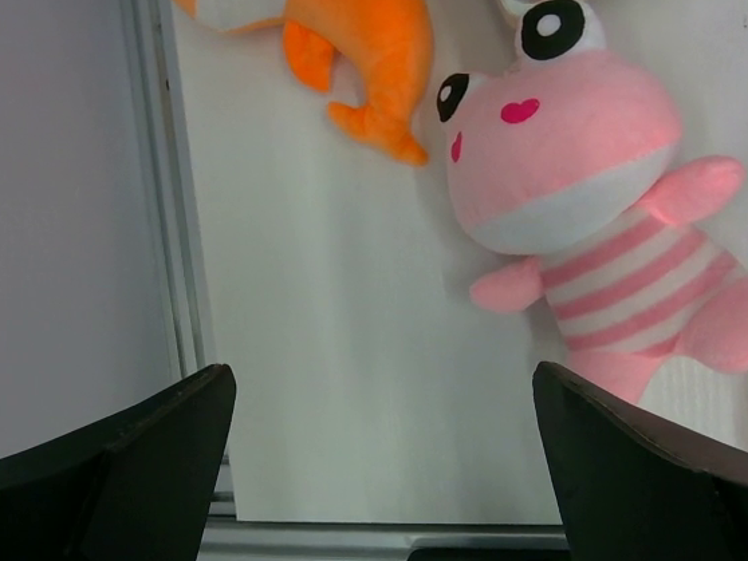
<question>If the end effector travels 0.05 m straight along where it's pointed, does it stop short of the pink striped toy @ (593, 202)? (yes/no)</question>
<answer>yes</answer>
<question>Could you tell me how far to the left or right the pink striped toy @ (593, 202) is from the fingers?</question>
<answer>right 0.093 m</answer>
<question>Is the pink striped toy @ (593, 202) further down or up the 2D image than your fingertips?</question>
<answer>up</answer>
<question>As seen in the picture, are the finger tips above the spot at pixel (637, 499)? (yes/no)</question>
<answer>yes</answer>
